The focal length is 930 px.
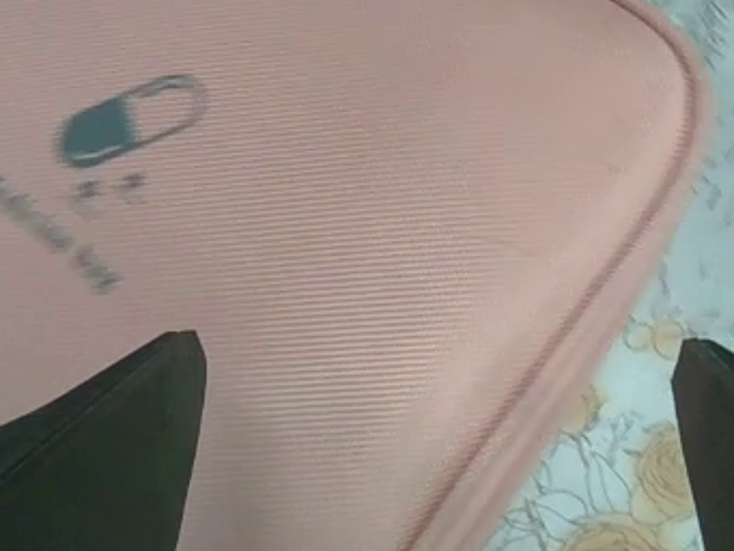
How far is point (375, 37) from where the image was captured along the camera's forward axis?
9.56 inches

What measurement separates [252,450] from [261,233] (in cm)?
5.4

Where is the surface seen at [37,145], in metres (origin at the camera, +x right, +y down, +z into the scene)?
(-0.089, -0.036, 0.259)

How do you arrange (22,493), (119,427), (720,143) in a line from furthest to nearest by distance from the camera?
(720,143), (119,427), (22,493)

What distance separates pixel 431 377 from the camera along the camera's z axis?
22.2 cm

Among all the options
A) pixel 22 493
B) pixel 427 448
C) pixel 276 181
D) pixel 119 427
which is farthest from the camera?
pixel 276 181

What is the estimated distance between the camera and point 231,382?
227mm

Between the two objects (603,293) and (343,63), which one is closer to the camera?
(603,293)

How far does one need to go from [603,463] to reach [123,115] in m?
0.182

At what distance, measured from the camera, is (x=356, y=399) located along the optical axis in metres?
0.224

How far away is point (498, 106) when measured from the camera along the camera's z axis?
232 mm

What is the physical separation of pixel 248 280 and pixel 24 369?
61 mm

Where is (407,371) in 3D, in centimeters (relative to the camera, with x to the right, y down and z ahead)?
(1.0, 2.3, 22.3)

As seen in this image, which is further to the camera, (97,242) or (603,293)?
(97,242)

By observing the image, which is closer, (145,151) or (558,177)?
(558,177)

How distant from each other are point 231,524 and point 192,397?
0.081 metres

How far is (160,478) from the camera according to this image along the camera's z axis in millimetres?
131

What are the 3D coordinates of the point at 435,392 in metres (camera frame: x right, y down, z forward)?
(0.017, 0.028, 0.222)

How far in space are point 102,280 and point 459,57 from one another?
10.8 cm

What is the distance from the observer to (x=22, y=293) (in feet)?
0.815

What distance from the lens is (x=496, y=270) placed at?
0.223m

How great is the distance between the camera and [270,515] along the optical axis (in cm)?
21.6

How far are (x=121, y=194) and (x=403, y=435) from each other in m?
0.099
